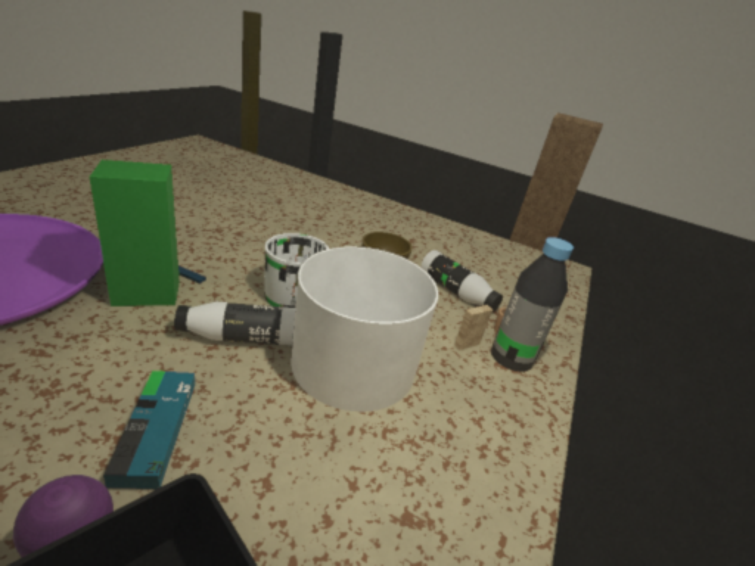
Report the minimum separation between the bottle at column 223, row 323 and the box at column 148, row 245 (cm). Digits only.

4

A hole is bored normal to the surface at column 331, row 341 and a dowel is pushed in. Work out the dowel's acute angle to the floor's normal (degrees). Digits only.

90

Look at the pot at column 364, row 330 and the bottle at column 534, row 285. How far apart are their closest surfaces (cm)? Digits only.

11

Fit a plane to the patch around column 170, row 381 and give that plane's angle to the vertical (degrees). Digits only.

90

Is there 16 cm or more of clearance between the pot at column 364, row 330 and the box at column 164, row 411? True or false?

false

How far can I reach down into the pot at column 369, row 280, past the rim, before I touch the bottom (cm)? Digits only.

11

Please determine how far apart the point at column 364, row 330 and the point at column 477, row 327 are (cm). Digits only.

22

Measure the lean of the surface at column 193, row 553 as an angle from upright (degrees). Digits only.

90

